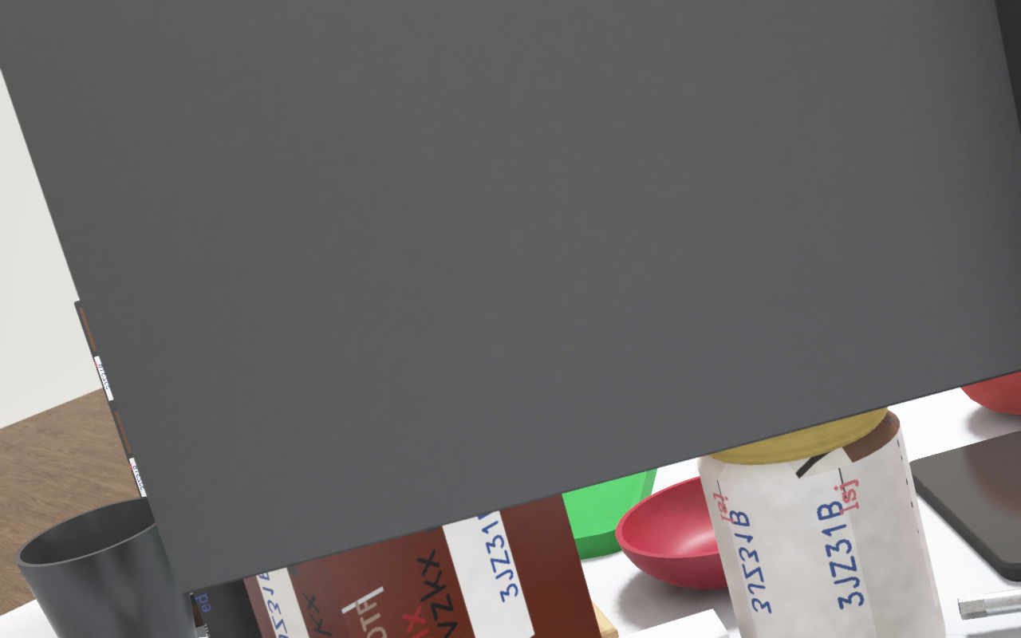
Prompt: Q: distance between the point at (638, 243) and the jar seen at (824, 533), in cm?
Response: approx. 18.3 cm

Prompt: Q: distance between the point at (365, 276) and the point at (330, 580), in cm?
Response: approx. 10.7 cm

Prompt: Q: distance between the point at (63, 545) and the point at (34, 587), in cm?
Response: approx. 5.1 cm

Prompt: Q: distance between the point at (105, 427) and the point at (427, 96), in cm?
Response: approx. 439.6 cm

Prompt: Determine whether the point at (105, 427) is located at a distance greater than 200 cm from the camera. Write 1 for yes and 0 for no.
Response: 1

